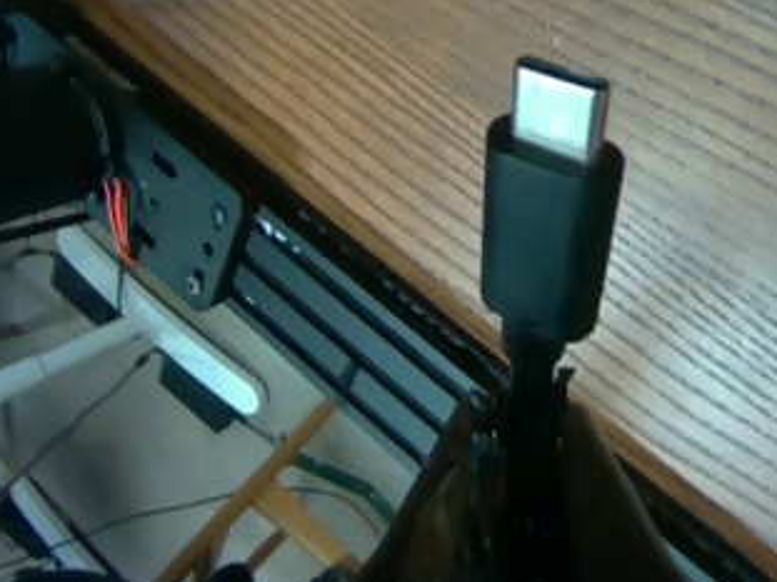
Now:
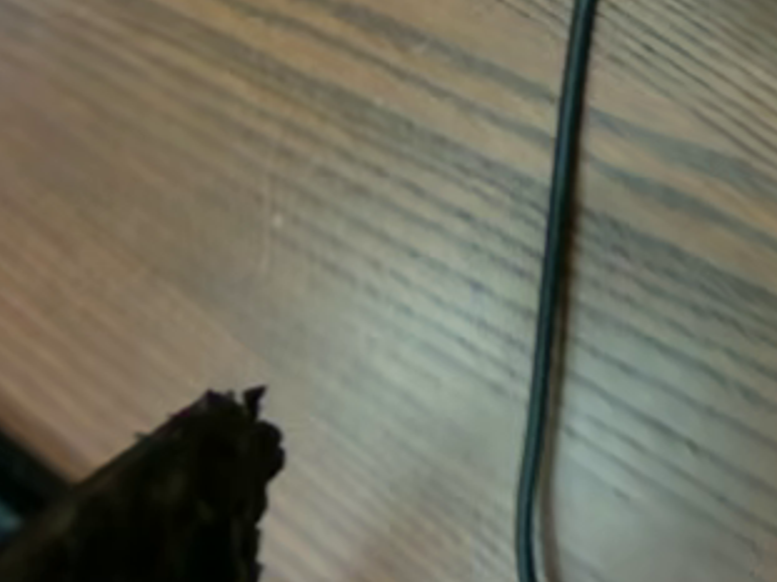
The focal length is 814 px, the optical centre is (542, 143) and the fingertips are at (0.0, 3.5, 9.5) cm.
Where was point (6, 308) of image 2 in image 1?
[333, 126]
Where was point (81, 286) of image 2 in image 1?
[393, 104]
